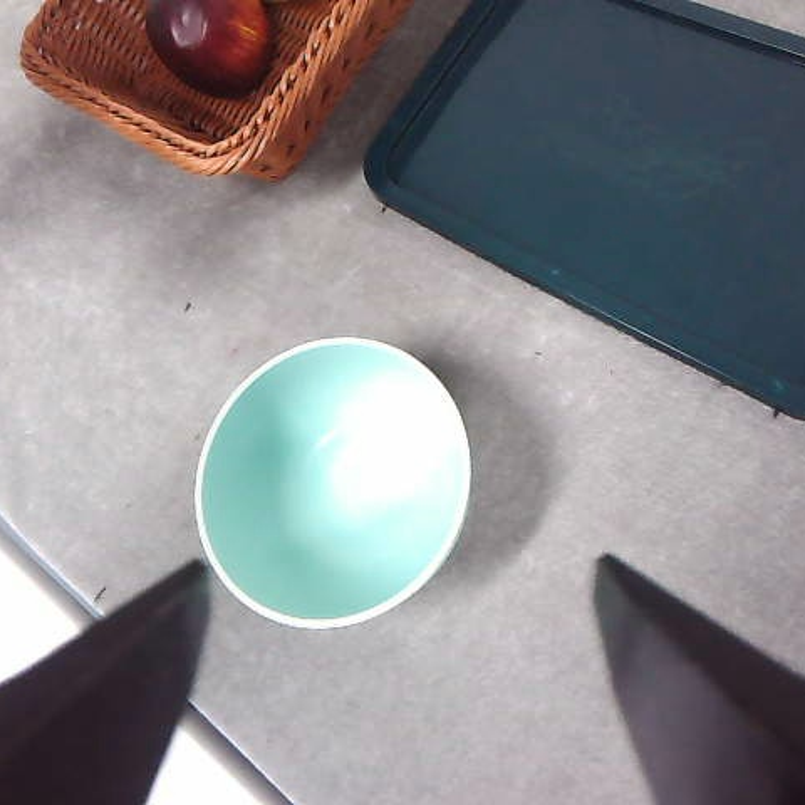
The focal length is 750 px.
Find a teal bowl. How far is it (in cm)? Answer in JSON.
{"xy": [332, 493], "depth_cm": 36.7}
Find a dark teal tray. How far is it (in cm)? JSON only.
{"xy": [701, 175], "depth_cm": 35.6}
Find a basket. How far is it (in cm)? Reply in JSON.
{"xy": [91, 57], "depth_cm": 45.4}
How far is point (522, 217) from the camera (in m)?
0.377
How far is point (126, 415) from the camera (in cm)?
41.5
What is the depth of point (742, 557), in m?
0.307
